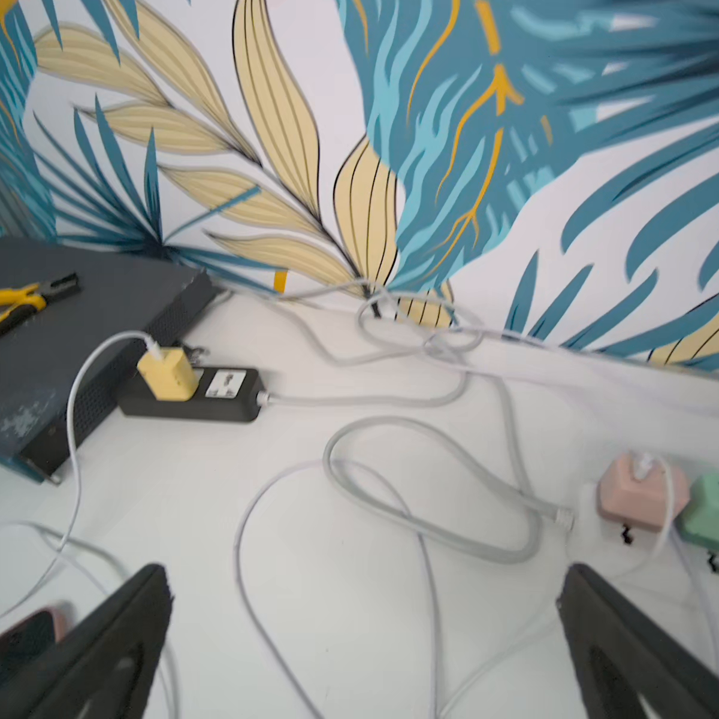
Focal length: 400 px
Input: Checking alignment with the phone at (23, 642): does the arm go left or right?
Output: Left
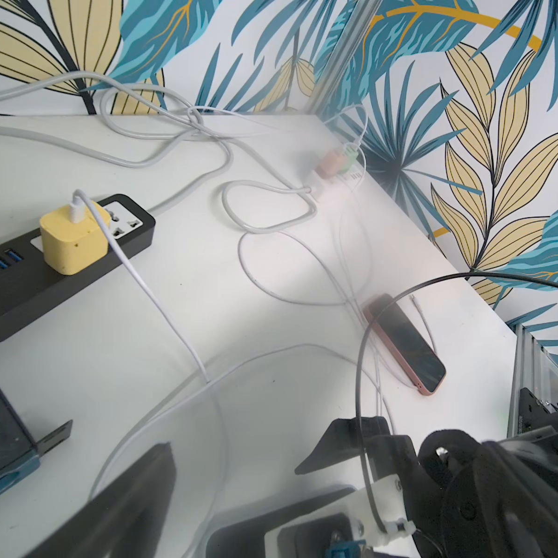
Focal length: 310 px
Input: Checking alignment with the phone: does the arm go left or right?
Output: Right
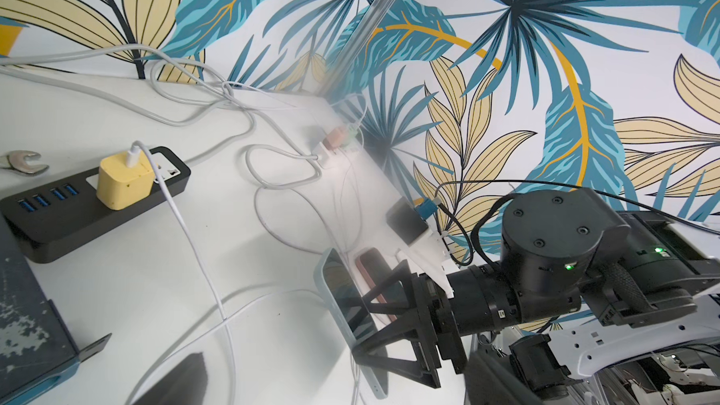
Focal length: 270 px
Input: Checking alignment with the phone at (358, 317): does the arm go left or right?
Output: Right
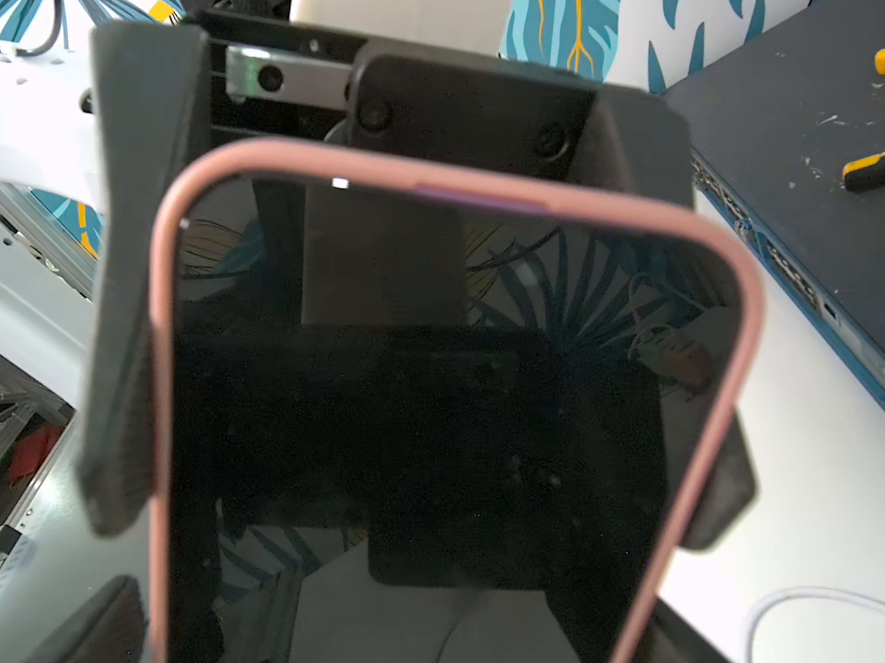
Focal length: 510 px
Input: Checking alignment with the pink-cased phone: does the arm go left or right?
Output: Left
